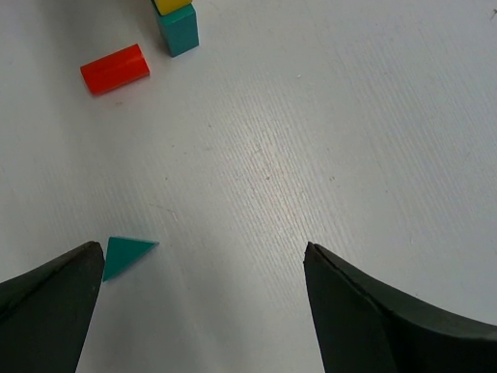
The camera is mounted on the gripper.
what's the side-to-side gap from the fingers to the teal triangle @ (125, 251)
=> 6.5 cm to the left
